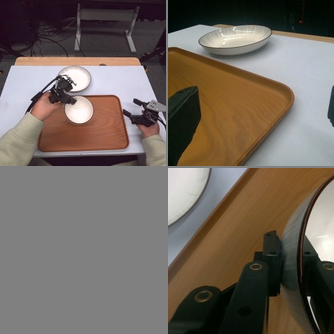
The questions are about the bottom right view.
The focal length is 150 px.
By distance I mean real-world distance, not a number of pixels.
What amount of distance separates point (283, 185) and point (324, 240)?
0.380 ft

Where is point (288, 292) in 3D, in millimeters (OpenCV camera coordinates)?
(21, 23, 83)

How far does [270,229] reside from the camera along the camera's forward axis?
201mm

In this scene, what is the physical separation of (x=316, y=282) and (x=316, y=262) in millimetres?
12

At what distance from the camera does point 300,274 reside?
0.070m

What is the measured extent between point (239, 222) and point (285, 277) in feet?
0.436

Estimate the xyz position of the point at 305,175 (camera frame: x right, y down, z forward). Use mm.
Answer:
(82, -114, 214)

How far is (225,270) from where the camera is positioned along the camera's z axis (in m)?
0.191

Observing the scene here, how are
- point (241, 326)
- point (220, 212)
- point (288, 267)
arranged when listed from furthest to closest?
point (220, 212) → point (288, 267) → point (241, 326)

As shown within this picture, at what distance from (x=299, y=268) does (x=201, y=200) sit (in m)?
0.176

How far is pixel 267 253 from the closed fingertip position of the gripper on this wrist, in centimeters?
2.6

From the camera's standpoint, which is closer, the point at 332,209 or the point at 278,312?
the point at 332,209

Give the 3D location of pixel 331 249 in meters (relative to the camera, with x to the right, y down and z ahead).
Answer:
(0.079, -0.002, 0.138)

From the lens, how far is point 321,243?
137 millimetres

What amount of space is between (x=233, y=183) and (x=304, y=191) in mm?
102

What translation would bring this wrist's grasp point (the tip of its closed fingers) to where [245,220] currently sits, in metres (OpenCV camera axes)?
(-0.028, -0.035, 0.096)

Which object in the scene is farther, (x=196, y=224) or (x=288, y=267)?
(x=196, y=224)

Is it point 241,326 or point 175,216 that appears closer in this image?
point 241,326

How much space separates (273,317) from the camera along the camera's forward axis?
0.185 meters

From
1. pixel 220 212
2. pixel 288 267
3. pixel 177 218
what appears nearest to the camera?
pixel 288 267

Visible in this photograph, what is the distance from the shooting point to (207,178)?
178 mm

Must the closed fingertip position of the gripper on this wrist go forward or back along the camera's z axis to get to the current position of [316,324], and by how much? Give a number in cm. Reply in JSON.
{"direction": "back", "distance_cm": 4.2}

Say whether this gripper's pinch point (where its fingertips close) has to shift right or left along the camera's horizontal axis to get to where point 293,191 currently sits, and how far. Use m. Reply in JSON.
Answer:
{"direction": "right", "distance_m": 0.041}

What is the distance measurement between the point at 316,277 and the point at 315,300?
1.1 cm

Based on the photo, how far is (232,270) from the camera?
192 mm

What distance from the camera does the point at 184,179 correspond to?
20.2 centimetres

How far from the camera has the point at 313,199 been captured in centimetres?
8.0
